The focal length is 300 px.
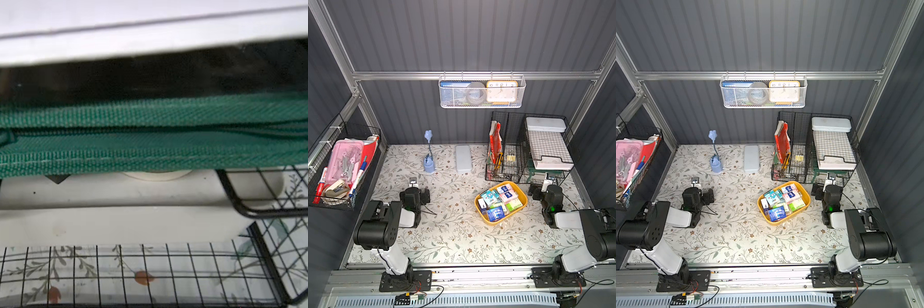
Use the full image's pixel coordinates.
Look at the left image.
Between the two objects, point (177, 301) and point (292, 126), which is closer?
point (292, 126)

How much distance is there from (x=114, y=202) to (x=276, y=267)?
0.12 metres

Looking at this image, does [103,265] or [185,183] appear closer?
[185,183]

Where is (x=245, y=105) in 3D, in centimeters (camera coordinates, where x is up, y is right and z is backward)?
(1.5, 3.1, -12.2)

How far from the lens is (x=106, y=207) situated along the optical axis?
155 millimetres

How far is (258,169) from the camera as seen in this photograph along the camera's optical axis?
0.14 metres

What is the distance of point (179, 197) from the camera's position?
0.540ft

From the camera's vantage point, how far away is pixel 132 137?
4.79 inches

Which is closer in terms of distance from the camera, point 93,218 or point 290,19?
point 290,19

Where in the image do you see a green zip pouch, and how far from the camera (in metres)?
[112, 134], 0.120 metres

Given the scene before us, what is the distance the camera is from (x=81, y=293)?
177 millimetres

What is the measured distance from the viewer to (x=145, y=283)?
7.47 inches

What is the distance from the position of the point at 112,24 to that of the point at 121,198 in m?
0.10

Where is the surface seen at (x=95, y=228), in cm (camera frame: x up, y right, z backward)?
(-4.0, -3.4, -16.7)

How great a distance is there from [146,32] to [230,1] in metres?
0.02

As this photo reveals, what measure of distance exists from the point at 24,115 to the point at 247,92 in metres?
0.08

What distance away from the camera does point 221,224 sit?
18.6 centimetres

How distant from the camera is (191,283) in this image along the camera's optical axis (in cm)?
19.5
